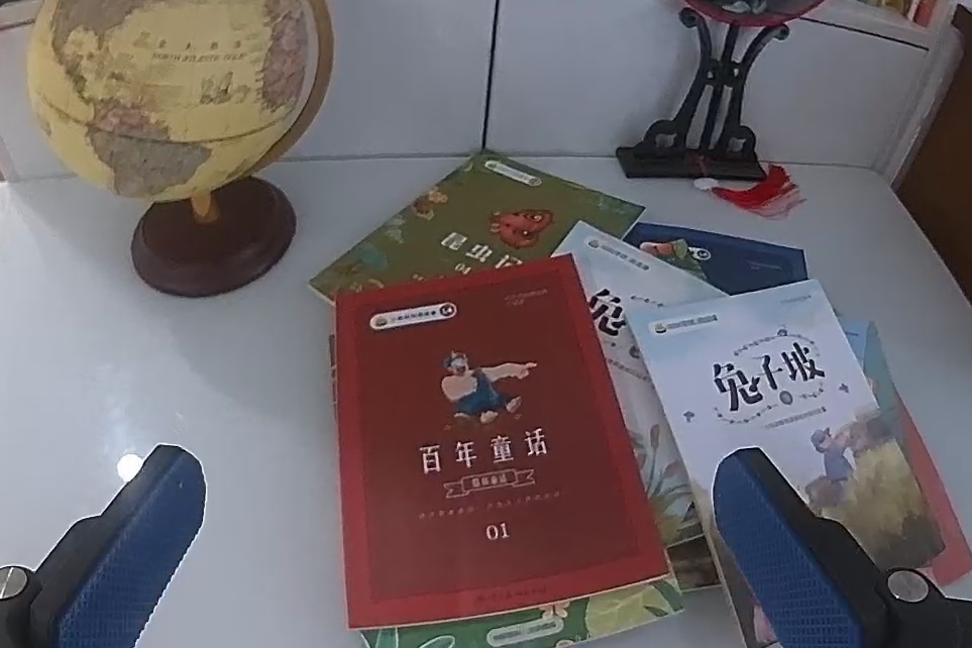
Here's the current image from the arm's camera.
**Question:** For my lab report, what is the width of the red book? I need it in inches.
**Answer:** 6

